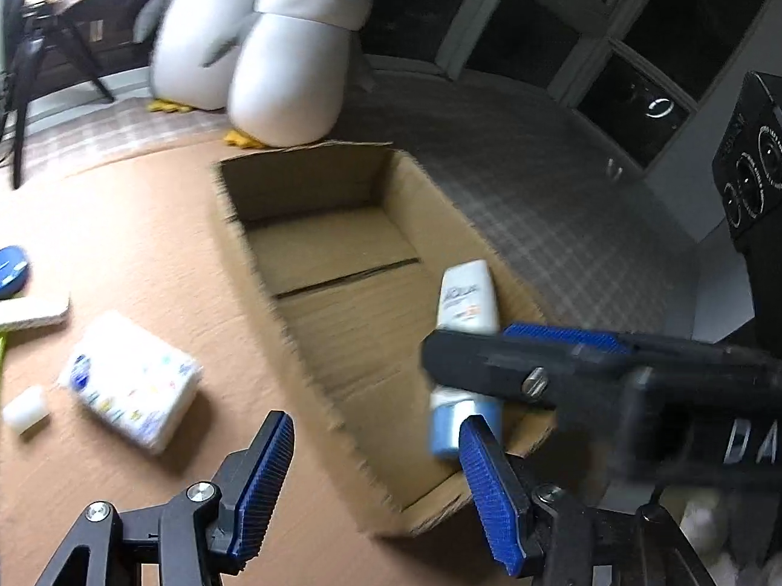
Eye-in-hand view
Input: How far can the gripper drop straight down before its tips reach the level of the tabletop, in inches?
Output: I'd estimate 4.0 inches.
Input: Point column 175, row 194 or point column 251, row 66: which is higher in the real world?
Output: Point column 251, row 66 is higher.
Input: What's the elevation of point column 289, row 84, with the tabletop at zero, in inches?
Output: It's 3.4 inches up.
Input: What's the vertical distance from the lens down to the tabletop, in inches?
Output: It's 8.7 inches up.
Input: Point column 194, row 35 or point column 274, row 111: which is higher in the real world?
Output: It's point column 194, row 35.
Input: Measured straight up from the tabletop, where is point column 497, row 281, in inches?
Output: It's 2.1 inches up.
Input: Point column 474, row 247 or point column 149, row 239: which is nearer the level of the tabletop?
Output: It's point column 149, row 239.
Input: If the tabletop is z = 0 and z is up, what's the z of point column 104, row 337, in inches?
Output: It's 1.1 inches up.
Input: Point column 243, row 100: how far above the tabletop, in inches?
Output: Its height is 2.3 inches.
